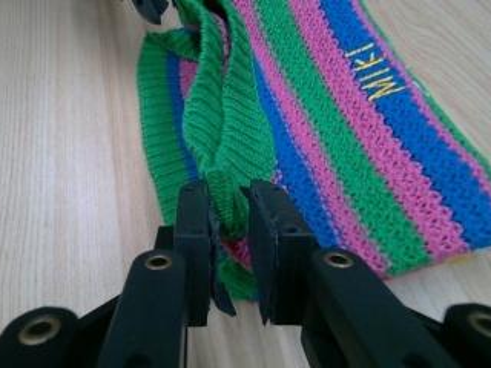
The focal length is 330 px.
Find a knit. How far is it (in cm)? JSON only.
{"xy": [284, 101], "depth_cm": 16.1}
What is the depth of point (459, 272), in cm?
13.5
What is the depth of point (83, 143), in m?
0.17
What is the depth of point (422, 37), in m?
0.21
